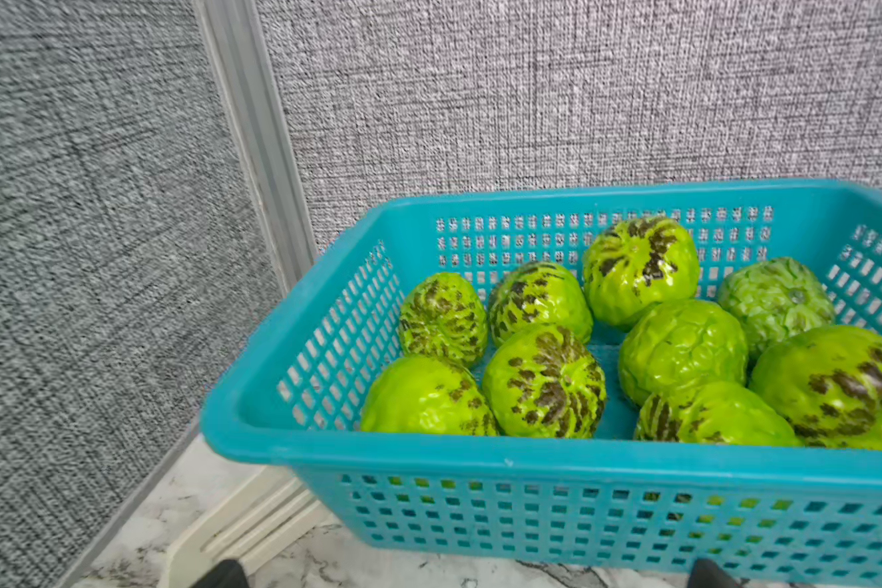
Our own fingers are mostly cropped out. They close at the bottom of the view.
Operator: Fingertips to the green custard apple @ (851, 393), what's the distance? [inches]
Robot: 7.9 inches
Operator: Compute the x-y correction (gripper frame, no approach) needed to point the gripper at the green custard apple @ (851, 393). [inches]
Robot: 6.8 inches to the right, then 0.9 inches down
